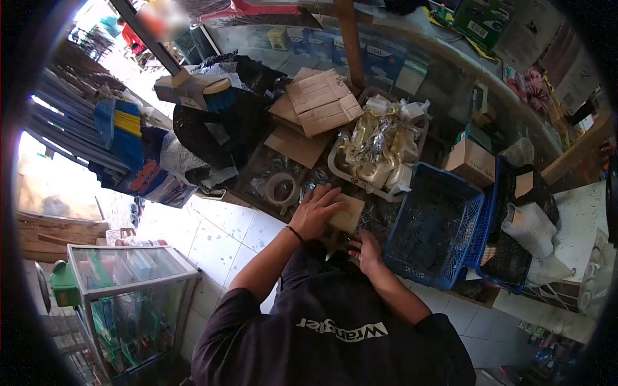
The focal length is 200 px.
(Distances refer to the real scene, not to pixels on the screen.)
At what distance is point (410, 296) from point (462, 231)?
0.279 m

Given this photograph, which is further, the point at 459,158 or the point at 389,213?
the point at 389,213

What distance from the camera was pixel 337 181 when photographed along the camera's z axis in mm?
615

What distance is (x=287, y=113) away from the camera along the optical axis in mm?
519

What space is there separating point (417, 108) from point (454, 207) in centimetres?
32.2

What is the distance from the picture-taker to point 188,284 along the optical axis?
1162 millimetres

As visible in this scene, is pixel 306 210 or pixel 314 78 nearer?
pixel 306 210

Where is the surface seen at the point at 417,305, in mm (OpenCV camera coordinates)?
(216, 241, 353)

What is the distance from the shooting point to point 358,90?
1.806 feet

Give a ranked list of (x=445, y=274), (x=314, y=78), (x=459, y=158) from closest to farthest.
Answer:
(x=459, y=158), (x=445, y=274), (x=314, y=78)

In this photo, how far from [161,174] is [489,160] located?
3.354ft

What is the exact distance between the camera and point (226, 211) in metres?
1.405

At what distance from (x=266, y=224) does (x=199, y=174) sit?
2.977 feet

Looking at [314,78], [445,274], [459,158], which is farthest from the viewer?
[314,78]

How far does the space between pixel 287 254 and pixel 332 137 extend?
1.195 ft

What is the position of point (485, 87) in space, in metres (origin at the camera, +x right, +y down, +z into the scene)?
(0.566, -0.378, 0.417)

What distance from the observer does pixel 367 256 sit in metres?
0.428

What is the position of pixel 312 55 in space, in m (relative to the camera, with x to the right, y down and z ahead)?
(-0.027, -0.471, 0.535)

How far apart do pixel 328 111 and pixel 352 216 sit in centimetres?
27.8

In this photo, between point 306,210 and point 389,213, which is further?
point 389,213

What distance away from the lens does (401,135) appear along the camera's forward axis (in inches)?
19.84

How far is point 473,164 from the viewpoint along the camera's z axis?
387mm

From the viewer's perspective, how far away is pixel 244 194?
0.600m
